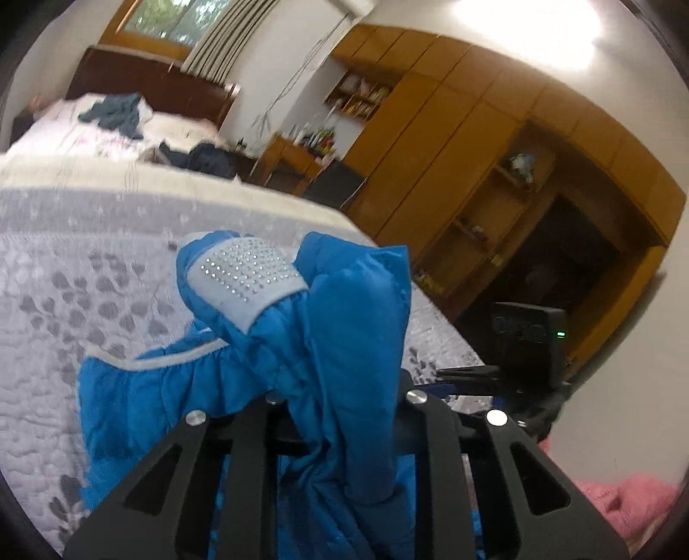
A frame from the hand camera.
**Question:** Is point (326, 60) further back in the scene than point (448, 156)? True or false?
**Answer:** True

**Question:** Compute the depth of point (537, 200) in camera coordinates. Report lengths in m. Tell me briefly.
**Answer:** 1.75 m from the camera.

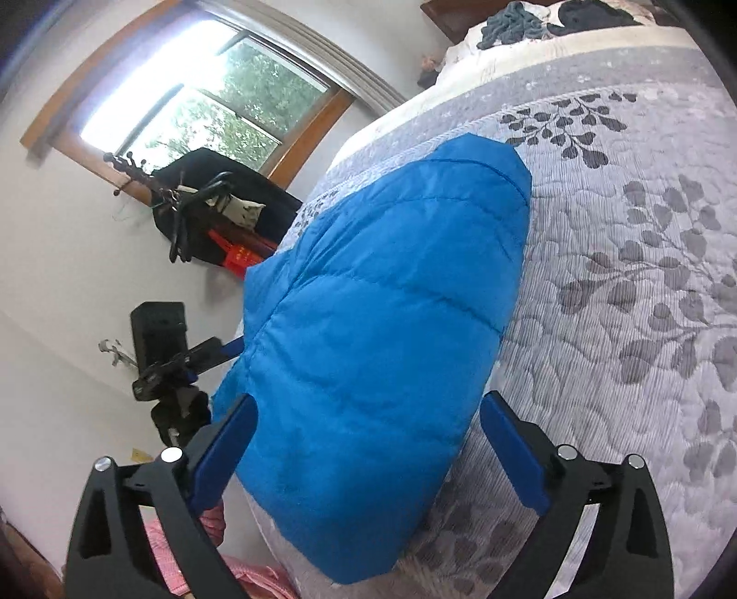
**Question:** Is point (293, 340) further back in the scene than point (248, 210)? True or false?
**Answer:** False

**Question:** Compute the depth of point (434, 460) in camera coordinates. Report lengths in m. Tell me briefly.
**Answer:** 0.13 m from the camera.

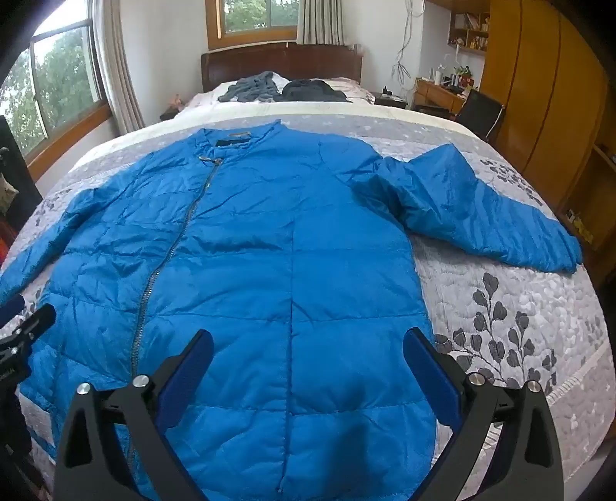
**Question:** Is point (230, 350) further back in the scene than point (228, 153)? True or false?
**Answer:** False

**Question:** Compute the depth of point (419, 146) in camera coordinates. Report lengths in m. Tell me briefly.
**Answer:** 0.40 m from the camera.

